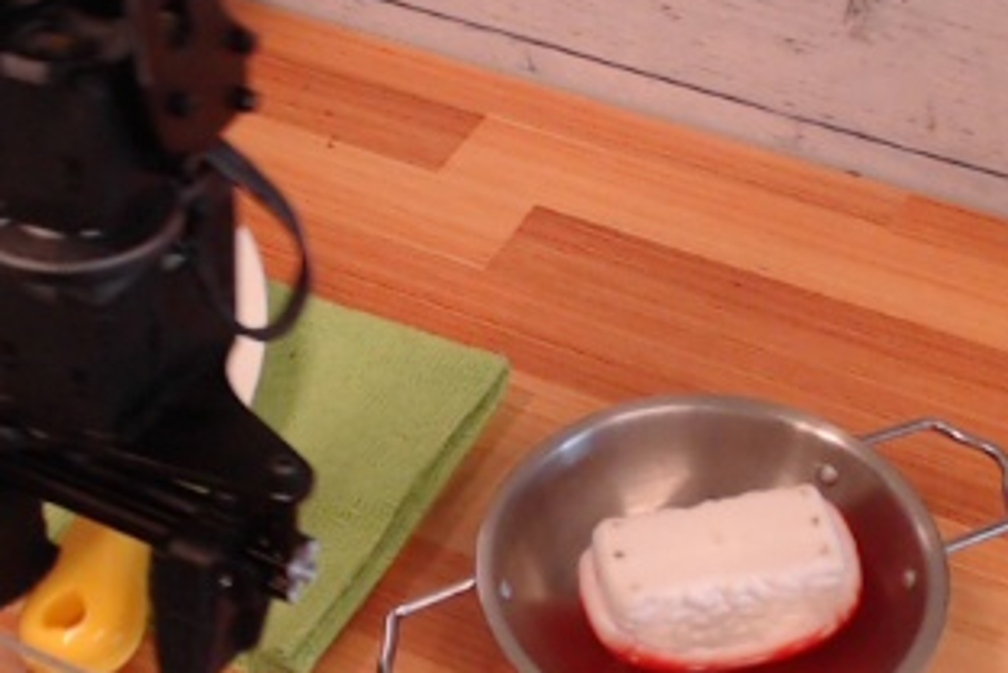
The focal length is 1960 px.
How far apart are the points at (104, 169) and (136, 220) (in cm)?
1.7
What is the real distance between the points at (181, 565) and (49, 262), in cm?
6.8
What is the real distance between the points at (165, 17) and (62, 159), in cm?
3.3
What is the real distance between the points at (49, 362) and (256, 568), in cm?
5.6
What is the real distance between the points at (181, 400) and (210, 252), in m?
0.030
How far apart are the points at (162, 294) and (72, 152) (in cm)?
4.2
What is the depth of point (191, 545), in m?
0.374
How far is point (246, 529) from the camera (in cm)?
37.8
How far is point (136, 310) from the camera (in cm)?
36.2
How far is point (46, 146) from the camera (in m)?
0.336
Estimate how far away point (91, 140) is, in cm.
33.1
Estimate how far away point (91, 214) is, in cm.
34.1
